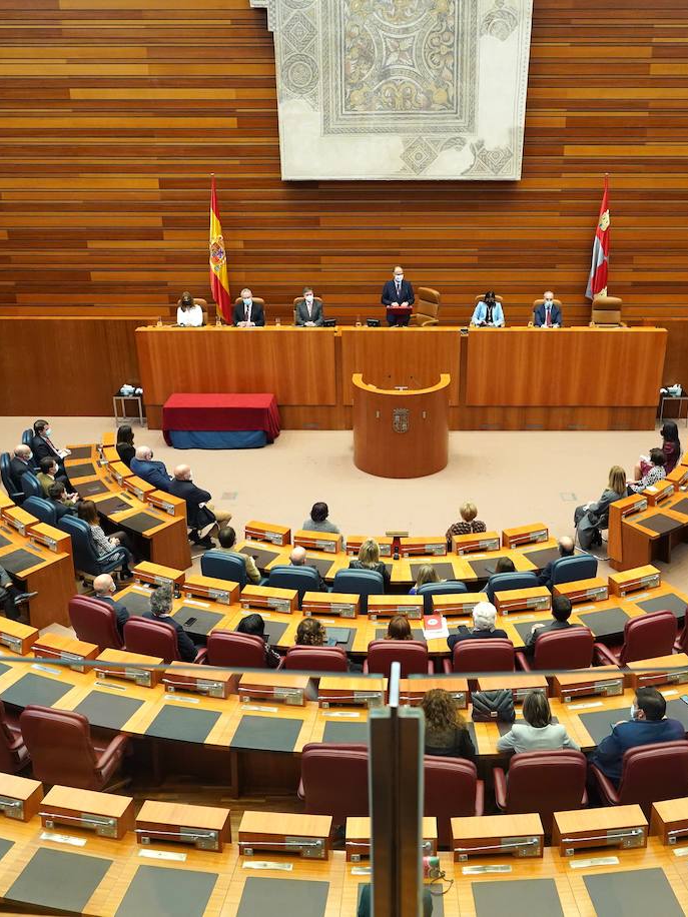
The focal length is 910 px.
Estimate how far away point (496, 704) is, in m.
4.914
